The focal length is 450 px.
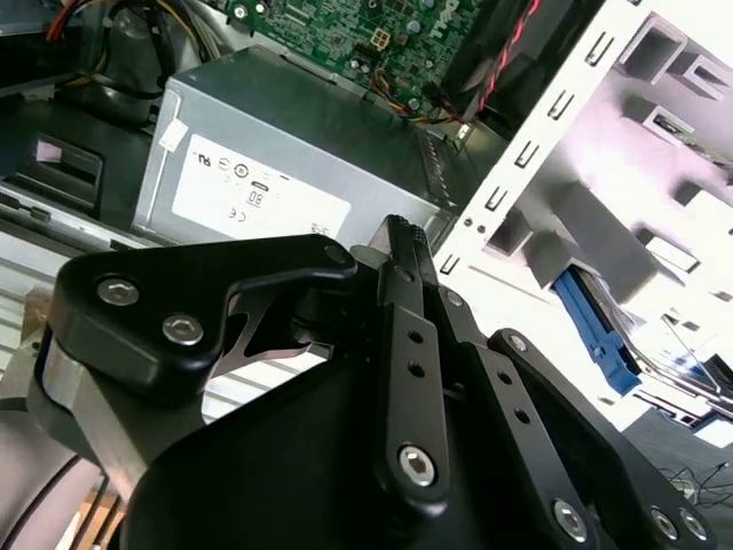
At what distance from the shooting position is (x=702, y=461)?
176.5cm

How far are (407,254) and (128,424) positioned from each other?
0.091 m

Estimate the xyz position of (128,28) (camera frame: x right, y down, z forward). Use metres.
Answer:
(-0.164, -0.170, 0.311)

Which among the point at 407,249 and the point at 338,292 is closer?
the point at 338,292

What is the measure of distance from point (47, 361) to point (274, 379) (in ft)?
1.409

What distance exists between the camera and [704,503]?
1.902 m

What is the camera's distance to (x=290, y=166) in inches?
8.14

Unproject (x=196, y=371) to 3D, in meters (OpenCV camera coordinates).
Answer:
(-0.026, 0.015, 0.070)

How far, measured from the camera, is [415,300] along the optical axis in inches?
4.41

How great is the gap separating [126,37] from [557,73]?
0.295 metres

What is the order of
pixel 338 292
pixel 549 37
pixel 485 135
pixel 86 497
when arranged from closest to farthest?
pixel 338 292
pixel 549 37
pixel 485 135
pixel 86 497

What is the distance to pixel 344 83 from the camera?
0.325 m

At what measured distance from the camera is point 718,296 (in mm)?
425

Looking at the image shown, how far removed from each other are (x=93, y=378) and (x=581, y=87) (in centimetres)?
18.2

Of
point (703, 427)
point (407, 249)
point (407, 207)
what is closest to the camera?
point (407, 249)

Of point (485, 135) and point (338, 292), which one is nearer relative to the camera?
point (338, 292)

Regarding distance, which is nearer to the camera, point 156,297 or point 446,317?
point 156,297

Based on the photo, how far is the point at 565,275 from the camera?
1.187 ft

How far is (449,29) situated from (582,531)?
30.6 cm

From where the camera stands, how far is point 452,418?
0.087 meters

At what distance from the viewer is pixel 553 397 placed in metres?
0.103

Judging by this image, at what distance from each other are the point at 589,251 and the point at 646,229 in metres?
0.108

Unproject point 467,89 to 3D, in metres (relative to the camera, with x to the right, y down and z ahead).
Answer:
(0.053, -0.095, 0.235)
